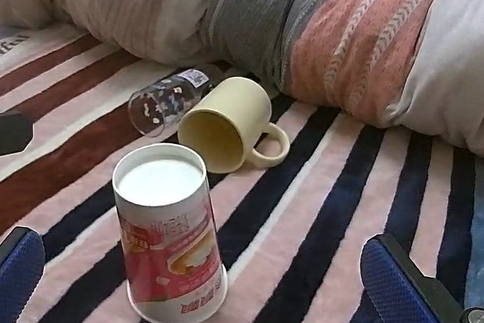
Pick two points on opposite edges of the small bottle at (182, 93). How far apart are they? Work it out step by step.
Real span ≈ 14.6 cm
Edges: (130, 120), (222, 74)
Apparent span = sqrt((222 - 130)^2 + (120 - 74)^2) = 103 px
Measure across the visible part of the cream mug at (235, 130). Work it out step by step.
Real span ≈ 10.2 cm
Edges: (204, 96), (268, 166)
Apparent span = sqrt((268 - 204)^2 + (166 - 96)^2) = 95 px
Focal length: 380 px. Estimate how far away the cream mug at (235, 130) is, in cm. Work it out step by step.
Distance from the camera = focal length * real span / apparent span = 380 * 10.2 / 95 = 40.8 cm
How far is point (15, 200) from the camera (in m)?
0.374
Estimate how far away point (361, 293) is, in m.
0.264
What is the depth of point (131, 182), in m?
0.216
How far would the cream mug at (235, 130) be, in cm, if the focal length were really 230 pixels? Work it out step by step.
Distance from the camera = focal length * real span / apparent span = 230 * 10.2 / 95 = 24.7 cm
